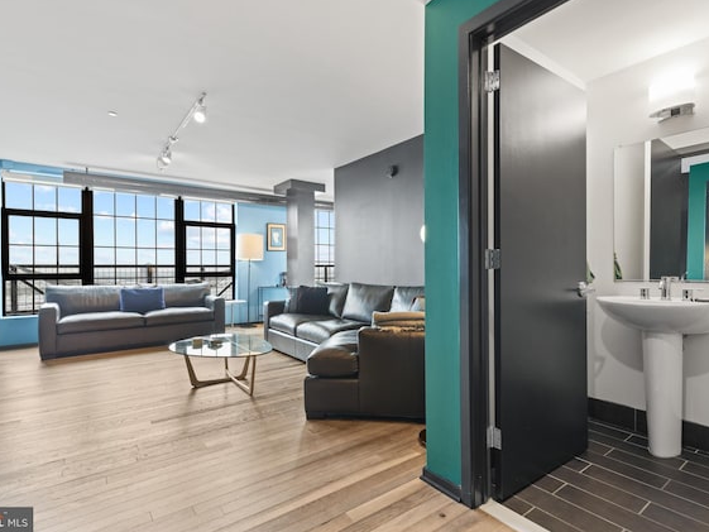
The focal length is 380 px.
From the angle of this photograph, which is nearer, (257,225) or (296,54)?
(296,54)

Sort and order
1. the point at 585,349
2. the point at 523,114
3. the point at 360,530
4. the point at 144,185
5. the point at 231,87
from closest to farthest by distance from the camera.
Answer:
the point at 360,530
the point at 523,114
the point at 585,349
the point at 231,87
the point at 144,185

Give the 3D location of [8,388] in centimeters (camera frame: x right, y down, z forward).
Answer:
(-313, 111, 341)

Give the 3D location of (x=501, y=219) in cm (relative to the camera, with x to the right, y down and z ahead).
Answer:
(69, -22, 180)

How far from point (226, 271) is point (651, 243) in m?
6.49

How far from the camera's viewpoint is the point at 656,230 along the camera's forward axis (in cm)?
254

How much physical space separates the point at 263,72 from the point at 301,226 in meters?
3.66

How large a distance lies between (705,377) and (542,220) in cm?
145

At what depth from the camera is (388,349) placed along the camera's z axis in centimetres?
269

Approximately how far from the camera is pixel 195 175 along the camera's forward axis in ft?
19.7

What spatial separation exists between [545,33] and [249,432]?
10.2 ft

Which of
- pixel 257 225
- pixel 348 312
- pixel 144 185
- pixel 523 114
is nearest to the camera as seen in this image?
pixel 523 114

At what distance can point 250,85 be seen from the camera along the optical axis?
10.0 ft

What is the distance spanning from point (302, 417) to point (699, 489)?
7.47ft

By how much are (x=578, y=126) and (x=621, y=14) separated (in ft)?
1.92

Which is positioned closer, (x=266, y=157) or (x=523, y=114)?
(x=523, y=114)

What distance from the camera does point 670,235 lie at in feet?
8.06

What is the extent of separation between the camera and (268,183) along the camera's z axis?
6.73 metres

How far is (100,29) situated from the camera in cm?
231

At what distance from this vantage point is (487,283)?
1789 mm

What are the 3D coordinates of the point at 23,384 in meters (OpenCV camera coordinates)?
(-3.09, 1.11, 3.52)

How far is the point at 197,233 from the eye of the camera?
6.95 meters

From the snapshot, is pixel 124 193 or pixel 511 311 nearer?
pixel 511 311
